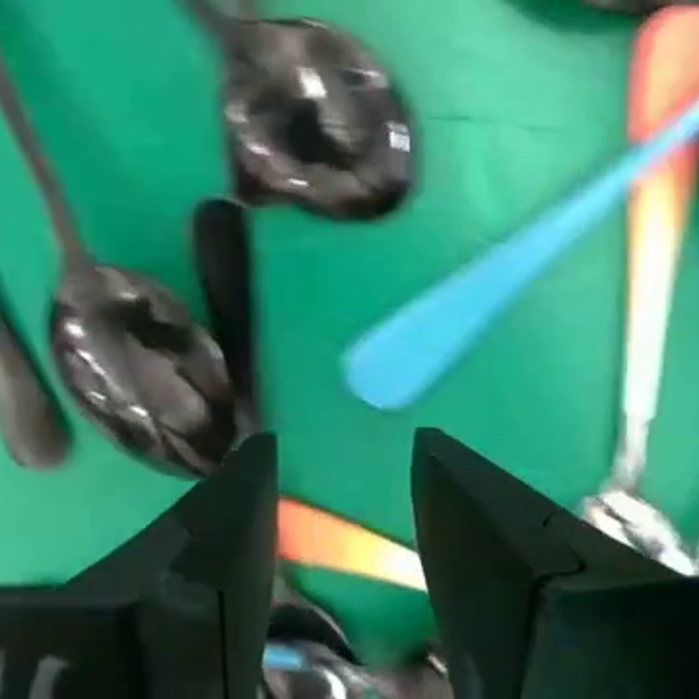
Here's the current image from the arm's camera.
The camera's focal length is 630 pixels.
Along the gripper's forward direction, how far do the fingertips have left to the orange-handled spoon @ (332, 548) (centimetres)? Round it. Something like 6 centimetres.
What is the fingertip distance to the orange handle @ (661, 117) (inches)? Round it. The orange handle @ (661, 117) is 5 inches away.
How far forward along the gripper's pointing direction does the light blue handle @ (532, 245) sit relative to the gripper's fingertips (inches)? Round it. Approx. 3 inches.
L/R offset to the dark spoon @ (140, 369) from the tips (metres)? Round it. Estimate: 0.05 metres left.
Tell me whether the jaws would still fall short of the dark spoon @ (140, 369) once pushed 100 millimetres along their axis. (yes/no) No.
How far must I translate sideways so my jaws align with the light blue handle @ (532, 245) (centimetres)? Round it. Maybe 6 centimetres right.
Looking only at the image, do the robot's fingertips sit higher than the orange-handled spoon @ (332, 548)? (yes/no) Yes.
